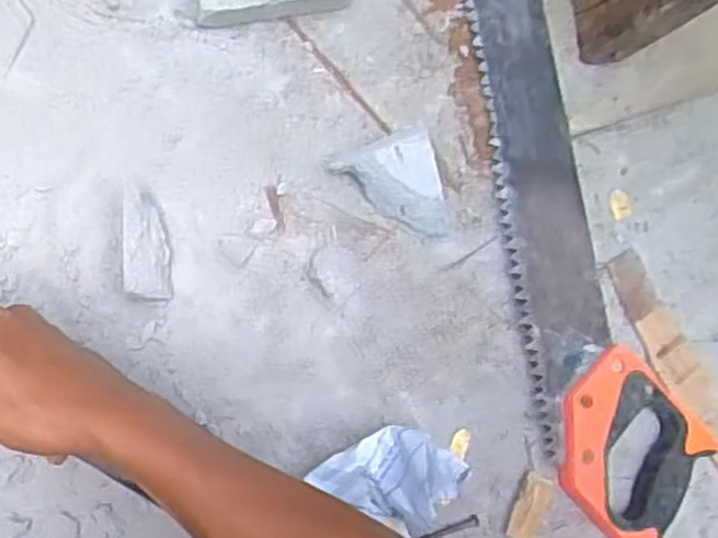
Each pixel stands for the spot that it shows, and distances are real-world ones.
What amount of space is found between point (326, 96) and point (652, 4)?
0.228m

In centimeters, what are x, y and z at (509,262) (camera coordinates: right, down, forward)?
(11.1, -0.1, 65.4)

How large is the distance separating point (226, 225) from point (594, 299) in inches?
11.71

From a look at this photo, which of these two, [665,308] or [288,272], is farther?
[665,308]

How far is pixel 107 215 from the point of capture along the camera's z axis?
0.558 m

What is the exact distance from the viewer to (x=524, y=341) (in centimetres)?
64.7

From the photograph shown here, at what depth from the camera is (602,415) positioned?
0.642 meters

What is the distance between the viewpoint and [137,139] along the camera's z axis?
1.885 feet

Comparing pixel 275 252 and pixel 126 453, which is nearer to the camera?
pixel 126 453

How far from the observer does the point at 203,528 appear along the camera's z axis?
0.367 meters

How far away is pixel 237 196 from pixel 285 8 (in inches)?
5.75

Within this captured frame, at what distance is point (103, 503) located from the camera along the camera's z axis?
20.58 inches

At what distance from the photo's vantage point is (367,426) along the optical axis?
591 mm

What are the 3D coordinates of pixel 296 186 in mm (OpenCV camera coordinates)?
(-51, -60, 609)

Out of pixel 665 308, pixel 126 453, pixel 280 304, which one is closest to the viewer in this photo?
pixel 126 453

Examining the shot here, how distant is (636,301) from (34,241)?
1.561 ft

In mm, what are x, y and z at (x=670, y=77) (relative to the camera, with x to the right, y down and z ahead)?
(239, -146, 721)

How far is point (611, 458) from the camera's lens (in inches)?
26.26

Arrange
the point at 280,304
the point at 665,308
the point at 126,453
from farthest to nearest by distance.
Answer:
the point at 665,308 > the point at 280,304 > the point at 126,453

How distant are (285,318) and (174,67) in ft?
0.664

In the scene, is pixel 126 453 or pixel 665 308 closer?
pixel 126 453

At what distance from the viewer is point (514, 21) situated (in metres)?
0.685

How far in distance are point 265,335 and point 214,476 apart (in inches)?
8.64
